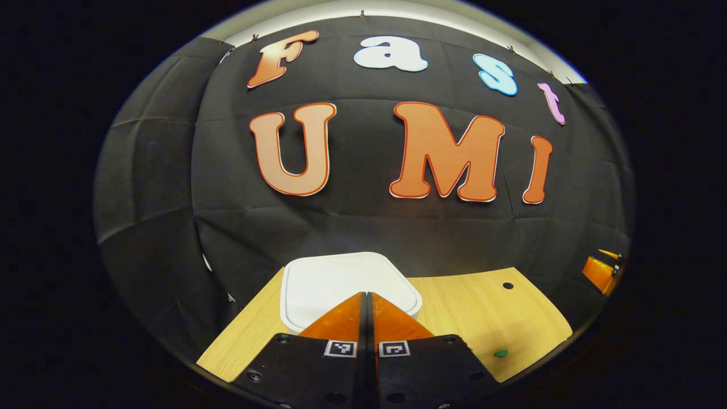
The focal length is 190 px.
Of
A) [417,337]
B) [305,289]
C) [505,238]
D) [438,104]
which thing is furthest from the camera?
[505,238]

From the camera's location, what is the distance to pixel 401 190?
0.51m

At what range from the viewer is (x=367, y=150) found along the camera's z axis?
480mm

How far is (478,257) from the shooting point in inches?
24.71

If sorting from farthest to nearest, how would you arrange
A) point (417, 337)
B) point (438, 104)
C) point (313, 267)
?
1. point (438, 104)
2. point (313, 267)
3. point (417, 337)

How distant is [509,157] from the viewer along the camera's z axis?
42.9cm

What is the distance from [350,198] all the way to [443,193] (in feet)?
0.93

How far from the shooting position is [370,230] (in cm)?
59.7

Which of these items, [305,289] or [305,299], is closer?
[305,299]

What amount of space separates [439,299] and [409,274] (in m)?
0.18

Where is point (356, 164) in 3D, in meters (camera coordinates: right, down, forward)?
(-0.021, -0.138, 0.497)

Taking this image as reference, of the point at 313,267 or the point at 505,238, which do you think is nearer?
the point at 313,267

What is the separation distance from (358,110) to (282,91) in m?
0.28

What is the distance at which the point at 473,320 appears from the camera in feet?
1.34

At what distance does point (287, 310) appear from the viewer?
209 mm

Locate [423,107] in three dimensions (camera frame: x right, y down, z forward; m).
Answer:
(0.167, -0.316, 0.409)

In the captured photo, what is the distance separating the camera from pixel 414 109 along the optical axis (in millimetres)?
415

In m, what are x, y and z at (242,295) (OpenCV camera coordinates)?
(-0.655, 0.542, 0.703)

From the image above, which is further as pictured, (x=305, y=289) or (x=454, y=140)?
(x=454, y=140)

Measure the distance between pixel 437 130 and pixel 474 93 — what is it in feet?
0.73

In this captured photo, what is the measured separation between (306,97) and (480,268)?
1022 millimetres

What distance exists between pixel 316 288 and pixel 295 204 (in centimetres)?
39.7

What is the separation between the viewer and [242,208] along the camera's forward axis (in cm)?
57.9
